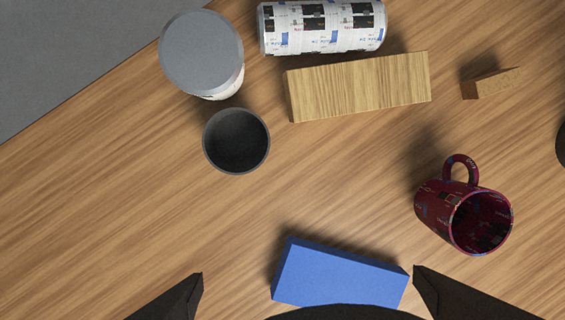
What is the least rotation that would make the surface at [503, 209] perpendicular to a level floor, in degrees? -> 1°
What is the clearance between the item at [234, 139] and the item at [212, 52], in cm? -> 1 centimeter
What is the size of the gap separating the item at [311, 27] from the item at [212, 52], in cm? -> 2 centimeters
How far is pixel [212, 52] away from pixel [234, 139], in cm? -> 14 centimeters
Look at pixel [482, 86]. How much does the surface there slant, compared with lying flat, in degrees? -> 0°
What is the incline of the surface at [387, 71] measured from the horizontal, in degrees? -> 0°
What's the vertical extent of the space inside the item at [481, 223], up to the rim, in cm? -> 8 centimeters
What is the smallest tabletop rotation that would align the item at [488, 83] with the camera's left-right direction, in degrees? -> 18°
